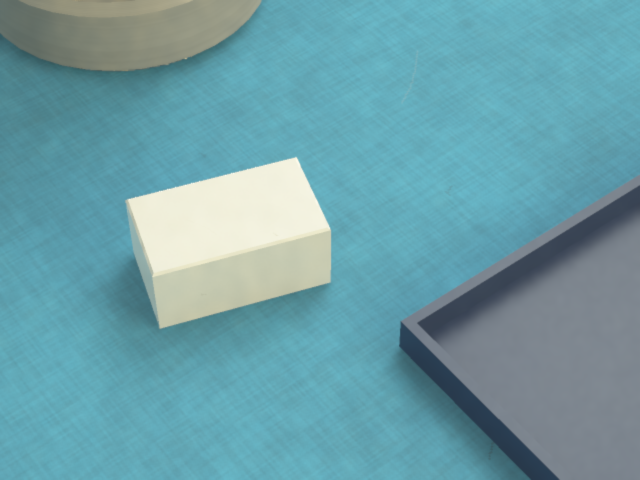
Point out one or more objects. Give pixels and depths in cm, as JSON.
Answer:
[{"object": "block", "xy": [229, 241], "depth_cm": 45.8}]

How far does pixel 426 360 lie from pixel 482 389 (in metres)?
0.02

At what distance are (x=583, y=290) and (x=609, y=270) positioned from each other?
0.01 meters

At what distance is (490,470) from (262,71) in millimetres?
201

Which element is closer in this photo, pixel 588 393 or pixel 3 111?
pixel 588 393

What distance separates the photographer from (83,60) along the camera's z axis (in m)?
0.55

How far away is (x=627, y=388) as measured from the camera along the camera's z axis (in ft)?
1.48

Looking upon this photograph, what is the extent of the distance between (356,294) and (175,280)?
6.5 centimetres

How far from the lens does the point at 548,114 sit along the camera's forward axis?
21.23 inches

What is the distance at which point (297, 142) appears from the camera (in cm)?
53.0

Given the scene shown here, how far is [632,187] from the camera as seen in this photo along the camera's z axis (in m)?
0.49

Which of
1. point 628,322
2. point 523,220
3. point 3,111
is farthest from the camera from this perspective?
point 3,111

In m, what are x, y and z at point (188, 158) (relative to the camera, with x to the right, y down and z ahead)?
(-0.050, -0.031, 0.524)

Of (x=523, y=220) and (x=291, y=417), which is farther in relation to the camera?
(x=523, y=220)

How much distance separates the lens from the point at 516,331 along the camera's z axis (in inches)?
18.32

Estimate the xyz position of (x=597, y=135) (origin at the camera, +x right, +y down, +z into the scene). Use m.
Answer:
(0.106, -0.040, 0.531)

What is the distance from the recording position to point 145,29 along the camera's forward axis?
1.765 feet

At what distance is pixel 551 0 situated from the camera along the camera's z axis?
1.920ft
